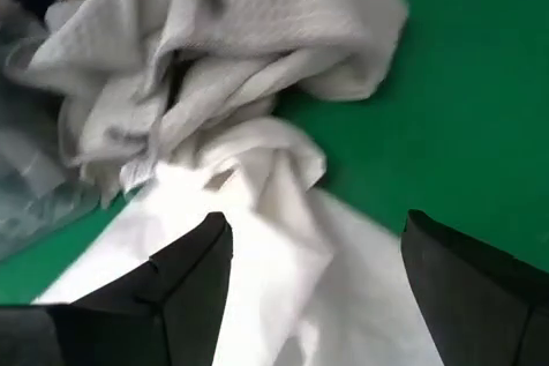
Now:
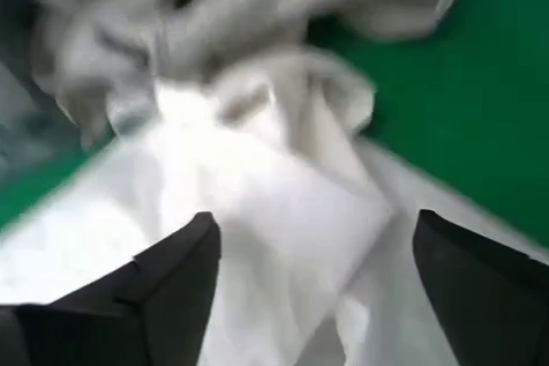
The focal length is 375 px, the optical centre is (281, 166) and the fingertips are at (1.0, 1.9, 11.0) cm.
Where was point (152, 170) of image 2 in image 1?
[154, 223]
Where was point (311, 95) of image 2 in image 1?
[276, 159]
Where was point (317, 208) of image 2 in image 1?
[277, 254]
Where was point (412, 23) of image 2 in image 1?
[355, 87]
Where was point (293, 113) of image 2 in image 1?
[260, 179]
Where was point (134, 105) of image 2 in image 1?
[142, 173]
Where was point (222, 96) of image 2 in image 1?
[205, 167]
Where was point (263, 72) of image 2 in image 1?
[236, 146]
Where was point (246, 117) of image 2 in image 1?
[224, 181]
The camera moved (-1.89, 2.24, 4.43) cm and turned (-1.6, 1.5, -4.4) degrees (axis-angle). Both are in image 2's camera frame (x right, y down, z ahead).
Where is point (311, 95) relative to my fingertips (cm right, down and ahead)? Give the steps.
Match in image 1: (276, 159)
Lens distortion: small
Without the rotation = (276, 159) rotated by (1.6, -1.5, 4.4) degrees = (267, 148)
Shift in y = 148 - 95 = 53 px
Pixels from centre = 148 - 166 = -18 px
Depth = (focal length * move down - pixels from centre * move ahead) / shift = (375 * 2.24 - (-18) * 4.43) / 53 = (840 - (-79.74)) / 53 = 919.74 / 53 = 17.4 cm
Right of the camera = (x - centre x) * depth / focal length = (311 - 281) * 17.4 / 375 = 1.4 cm
Down from the camera = (y - centre y) * depth / focal length = (95 - 166) * 17.4 / 375 = -3.3 cm
Offset = (right, down, depth) - fingertips = (1.4, -3.3, 17.4) - (1.0, 1.9, 11.0) = (0.4, -5.2, 6.4) cm
Between the fingers? no
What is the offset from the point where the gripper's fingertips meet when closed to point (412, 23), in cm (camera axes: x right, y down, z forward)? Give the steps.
Match in image 1: (355, 87)
Lens distortion: small
Without the rotation = (355, 87) rotated by (1.6, -1.5, 4.4) degrees = (352, 82)
Shift in x = 352 - 412 = -60 px
Pixels from centre = 352 - 281 = 71 px
Depth = (focal length * move right - pixels from centre * move ahead) / shift = (375 * (-1.89) - 71 * 4.43) / (-60) = (-708.75 - 314.53) / (-60) = -1023.28 / (-60) = 17.1 cm
Right of the camera = (x - centre x) * depth / focal length = (412 - 281) * 17.1 / 375 = 6.0 cm
Down from the camera = (y - centre y) * depth / focal length = (23 - 166) * 17.1 / 375 = -6.5 cm
Offset = (right, down, depth) - fingertips = (6.0, -6.5, 17.1) - (1.0, 1.9, 11.0) = (5.0, -8.4, 6.1) cm
Between the fingers? no
